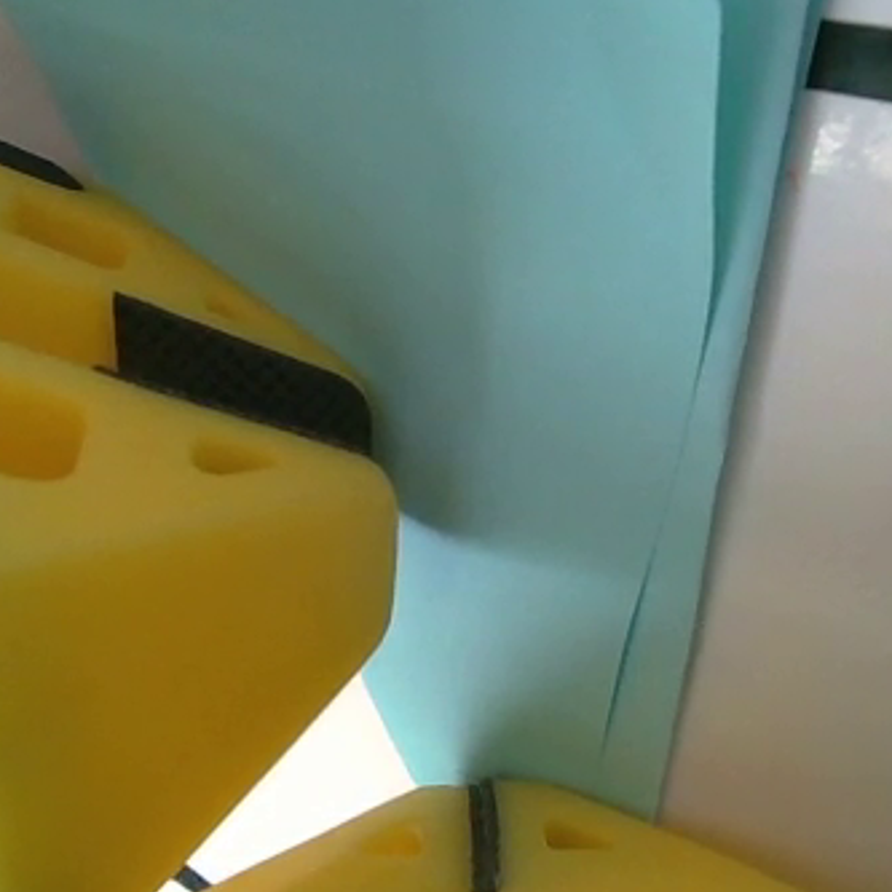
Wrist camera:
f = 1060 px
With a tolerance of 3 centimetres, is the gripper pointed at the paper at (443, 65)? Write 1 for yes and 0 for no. 0
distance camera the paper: 7.7 centimetres
